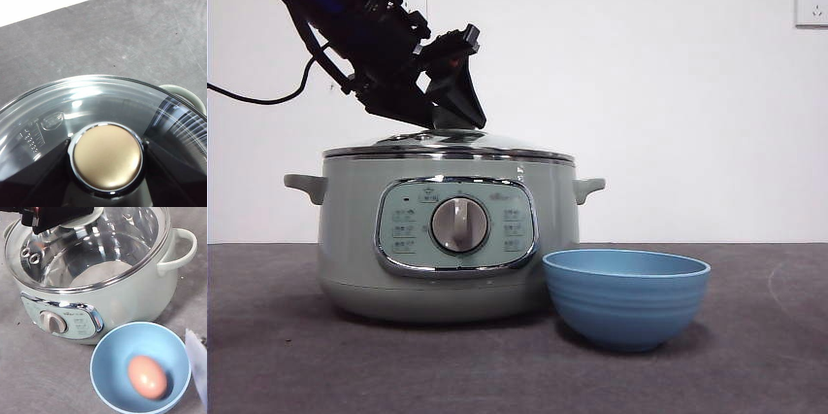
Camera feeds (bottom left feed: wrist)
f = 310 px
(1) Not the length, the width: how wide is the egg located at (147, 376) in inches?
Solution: 2.2
